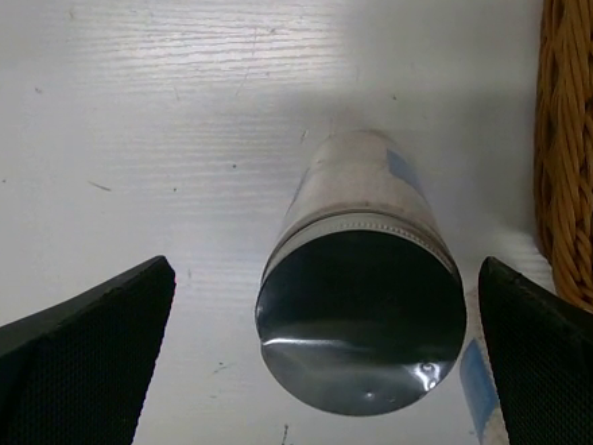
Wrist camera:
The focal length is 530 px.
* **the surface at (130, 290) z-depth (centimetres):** 12.5
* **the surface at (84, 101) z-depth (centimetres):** 28.2
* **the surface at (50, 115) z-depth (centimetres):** 28.7
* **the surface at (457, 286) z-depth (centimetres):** 13.5
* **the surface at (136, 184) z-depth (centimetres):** 29.3
